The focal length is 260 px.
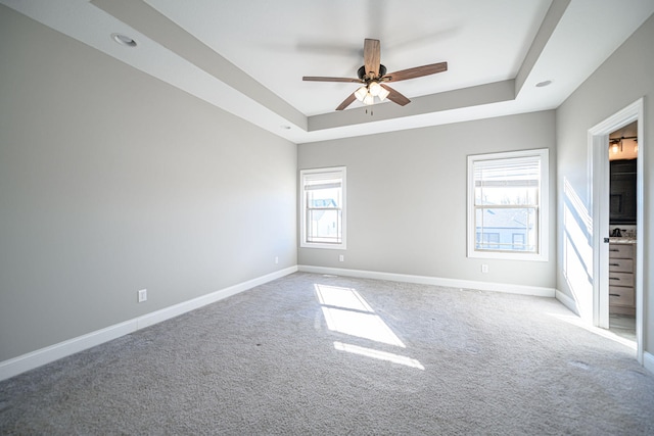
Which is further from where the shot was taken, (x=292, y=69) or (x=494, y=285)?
(x=494, y=285)

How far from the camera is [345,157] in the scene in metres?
5.17

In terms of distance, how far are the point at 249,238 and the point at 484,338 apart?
343cm

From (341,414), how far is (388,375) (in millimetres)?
541

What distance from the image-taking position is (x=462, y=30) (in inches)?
102

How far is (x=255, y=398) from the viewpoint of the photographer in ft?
5.68

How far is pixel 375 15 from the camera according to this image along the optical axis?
7.86 feet

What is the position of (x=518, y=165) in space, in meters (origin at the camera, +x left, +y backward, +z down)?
(-2.95, -4.05, -0.80)

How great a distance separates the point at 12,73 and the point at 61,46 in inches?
17.8

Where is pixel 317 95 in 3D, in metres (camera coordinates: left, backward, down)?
(0.15, -3.96, -1.85)

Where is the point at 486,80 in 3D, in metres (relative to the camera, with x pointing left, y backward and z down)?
(-2.14, -3.51, -1.84)

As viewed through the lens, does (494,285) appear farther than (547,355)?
Yes

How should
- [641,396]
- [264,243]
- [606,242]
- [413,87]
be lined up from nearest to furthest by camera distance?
1. [641,396]
2. [606,242]
3. [413,87]
4. [264,243]

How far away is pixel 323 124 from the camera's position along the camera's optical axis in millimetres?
4672

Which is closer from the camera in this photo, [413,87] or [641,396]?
[641,396]

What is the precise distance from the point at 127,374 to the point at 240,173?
286cm

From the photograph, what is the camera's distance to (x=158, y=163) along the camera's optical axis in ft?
9.80

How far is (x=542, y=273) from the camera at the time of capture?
3896 mm

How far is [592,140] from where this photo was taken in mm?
2844

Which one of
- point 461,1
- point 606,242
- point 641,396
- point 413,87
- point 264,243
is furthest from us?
point 264,243

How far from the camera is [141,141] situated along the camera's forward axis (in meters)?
2.82

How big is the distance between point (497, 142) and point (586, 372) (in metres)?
3.23

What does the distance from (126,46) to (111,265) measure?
2052 millimetres
